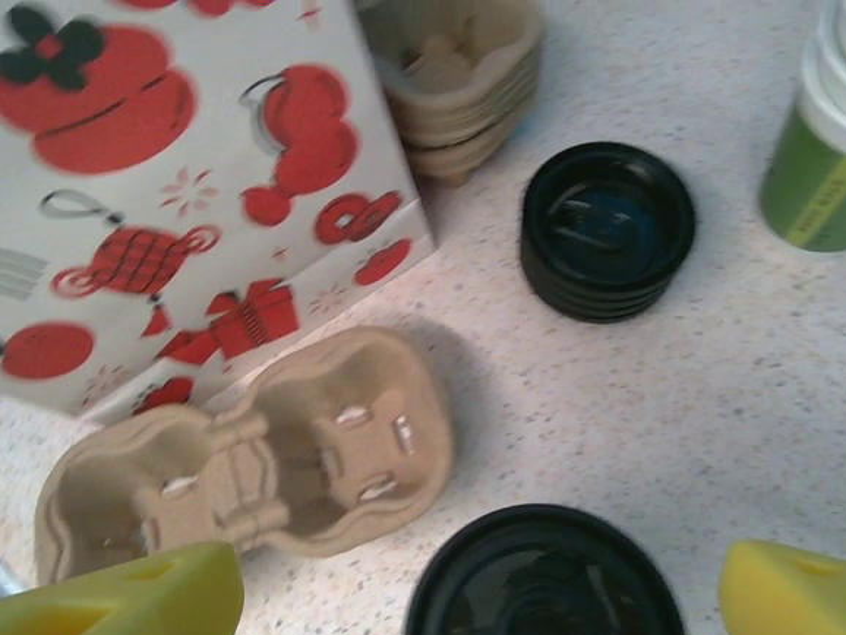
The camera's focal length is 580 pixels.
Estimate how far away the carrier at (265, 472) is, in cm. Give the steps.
Actual span ≈ 21.2 cm
Edges: (35, 567), (444, 400)
Span in the image = √((444 - 35)² + (567 - 400)²) = 442 px
Distance = focal length · actual span / span in the image = 580 · 21.2 / 442 = 27.8 cm
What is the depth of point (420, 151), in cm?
31.8
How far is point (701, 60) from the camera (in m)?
0.391
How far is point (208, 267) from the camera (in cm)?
25.9
